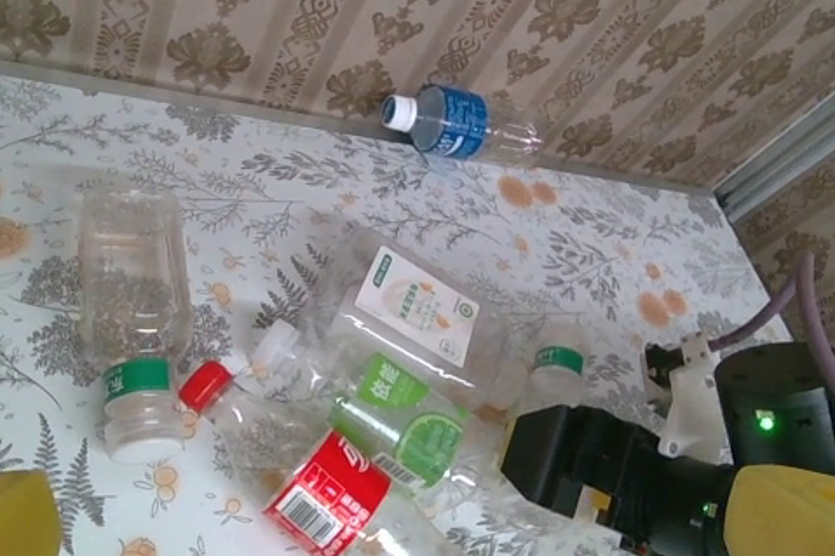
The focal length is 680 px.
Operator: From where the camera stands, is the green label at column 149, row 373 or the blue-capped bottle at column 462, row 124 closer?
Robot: The nearer one is the green label.
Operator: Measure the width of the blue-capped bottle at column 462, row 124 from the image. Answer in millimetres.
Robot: 60 mm, roughly.
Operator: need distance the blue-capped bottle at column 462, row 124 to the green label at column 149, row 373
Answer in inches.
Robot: I'd say 14.4 in.
